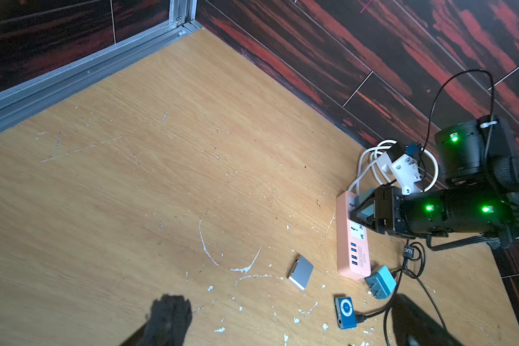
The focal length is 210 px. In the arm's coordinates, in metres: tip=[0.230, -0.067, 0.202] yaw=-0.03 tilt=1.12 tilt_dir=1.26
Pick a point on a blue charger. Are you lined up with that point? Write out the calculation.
Blue charger: pixel (380, 282)
Where the gripper would land if lowered straight down: (202, 322)
Offset right in the image ≈ 0.279 m
Offset up in the image ≈ 0.059 m
Image right, in the arm's axes = (cos(yaw), sin(yaw)) = (cos(-0.03), sin(-0.03)) = (1.000, -0.030)
Image up, in the arm's axes = (-sin(yaw), cos(yaw)) = (0.030, 1.000)
Move = offset right × image right + offset up × image up = 0.279 × (1.000, -0.030) + 0.059 × (0.030, 1.000) = (0.281, 0.051) m
Goal = tip + move = (0.230, -0.067) + (0.281, 0.051) = (0.511, -0.016) m
Length of the move = √(0.281² + 0.051²) = 0.286 m
Lined up (within 0.02 m)? 0.286 ≥ 0.02, so no
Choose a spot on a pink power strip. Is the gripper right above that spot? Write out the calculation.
Pink power strip: pixel (351, 235)
Where the gripper would land if lowered straight down: (202, 322)
Offset right in the image ≈ 0.228 m
Offset up in the image ≈ 0.128 m
Image right, in the arm's axes = (cos(yaw), sin(yaw)) = (cos(-0.03), sin(-0.03)) = (1.000, -0.030)
Image up, in the arm's axes = (-sin(yaw), cos(yaw)) = (0.030, 1.000)
Move = offset right × image right + offset up × image up = 0.228 × (1.000, -0.030) + 0.128 × (0.030, 1.000) = (0.232, 0.121) m
Goal = tip + move = (0.230, -0.067) + (0.232, 0.121) = (0.462, 0.054) m
Length of the move = √(0.232² + 0.121²) = 0.262 m
Lined up (within 0.02 m)? 0.262 ≥ 0.02, so no
